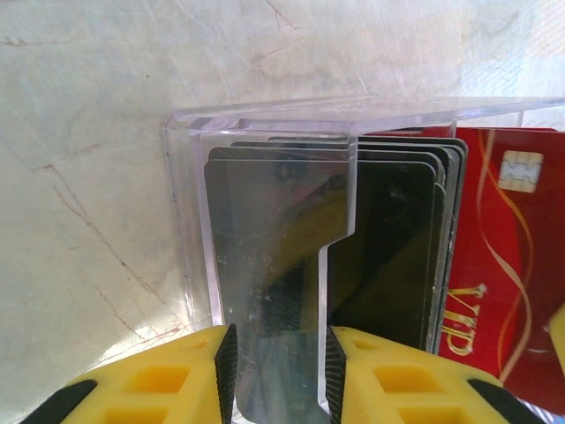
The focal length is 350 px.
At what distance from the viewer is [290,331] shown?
0.095 m

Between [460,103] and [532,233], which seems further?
[460,103]

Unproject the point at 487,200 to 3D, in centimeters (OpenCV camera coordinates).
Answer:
(6.3, -0.4, 10.4)

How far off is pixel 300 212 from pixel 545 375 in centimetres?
9.0

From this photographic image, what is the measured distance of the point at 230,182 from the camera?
3.57 inches

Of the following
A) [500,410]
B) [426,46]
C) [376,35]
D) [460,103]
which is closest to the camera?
[500,410]

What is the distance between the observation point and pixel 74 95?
0.240 ft

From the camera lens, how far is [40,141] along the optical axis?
7.1 centimetres

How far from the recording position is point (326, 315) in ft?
0.290

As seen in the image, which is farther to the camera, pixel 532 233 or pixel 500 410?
pixel 532 233

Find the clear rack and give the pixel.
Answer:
(265, 115)

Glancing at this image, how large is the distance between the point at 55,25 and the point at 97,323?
2.70 inches

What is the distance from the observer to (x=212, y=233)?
99mm

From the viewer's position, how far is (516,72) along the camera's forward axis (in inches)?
10.53

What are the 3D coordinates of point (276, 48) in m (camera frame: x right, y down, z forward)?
(0.000, -0.051, 0.106)

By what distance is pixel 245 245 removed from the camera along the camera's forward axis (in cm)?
9.4

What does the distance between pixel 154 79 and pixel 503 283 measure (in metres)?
0.116

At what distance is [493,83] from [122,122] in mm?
253
